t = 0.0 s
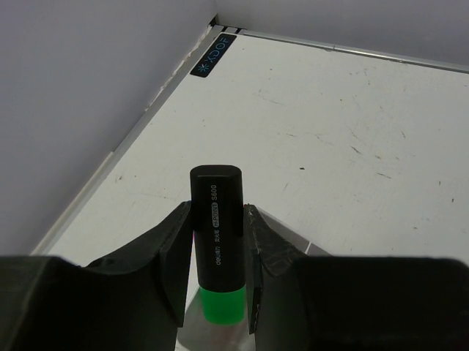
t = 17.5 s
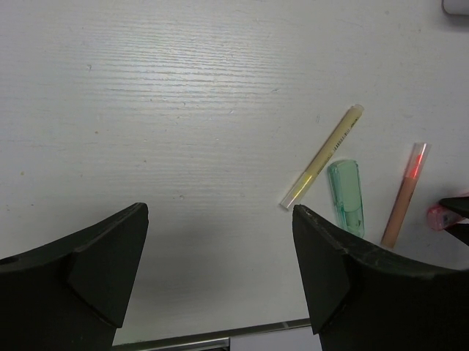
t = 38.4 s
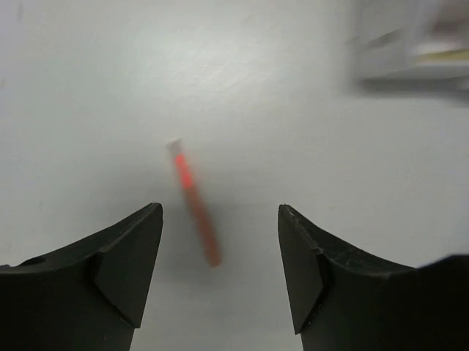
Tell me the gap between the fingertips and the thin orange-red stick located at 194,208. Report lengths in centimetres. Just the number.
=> 10.5
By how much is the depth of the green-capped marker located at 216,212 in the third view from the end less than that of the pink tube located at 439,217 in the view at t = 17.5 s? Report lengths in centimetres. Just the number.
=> 16.9
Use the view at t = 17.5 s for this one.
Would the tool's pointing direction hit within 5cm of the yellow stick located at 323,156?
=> No
